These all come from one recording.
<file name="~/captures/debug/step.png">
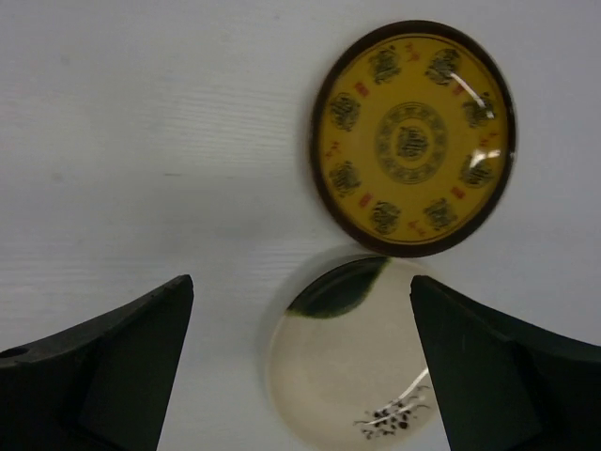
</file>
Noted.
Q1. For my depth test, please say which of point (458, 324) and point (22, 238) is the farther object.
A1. Point (22, 238)

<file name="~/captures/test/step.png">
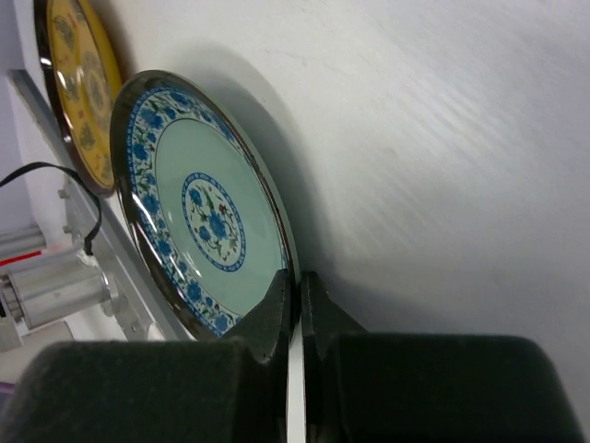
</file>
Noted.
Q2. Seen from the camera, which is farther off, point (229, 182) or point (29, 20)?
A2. Point (29, 20)

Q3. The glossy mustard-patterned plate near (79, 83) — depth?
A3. Roughly 272 mm

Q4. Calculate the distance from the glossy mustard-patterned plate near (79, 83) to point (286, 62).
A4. Roughly 222 mm

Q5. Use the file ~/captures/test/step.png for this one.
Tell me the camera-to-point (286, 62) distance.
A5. Roughly 127 mm

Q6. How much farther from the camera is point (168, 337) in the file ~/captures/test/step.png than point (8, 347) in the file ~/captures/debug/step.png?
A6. 74 mm

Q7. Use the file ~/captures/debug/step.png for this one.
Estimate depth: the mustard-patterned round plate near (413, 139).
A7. Roughly 257 mm

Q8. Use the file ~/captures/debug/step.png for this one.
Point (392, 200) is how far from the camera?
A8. Roughly 258 mm

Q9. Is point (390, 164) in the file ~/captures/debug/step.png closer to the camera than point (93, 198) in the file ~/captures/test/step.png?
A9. Yes

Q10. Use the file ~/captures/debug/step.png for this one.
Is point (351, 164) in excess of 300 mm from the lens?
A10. No

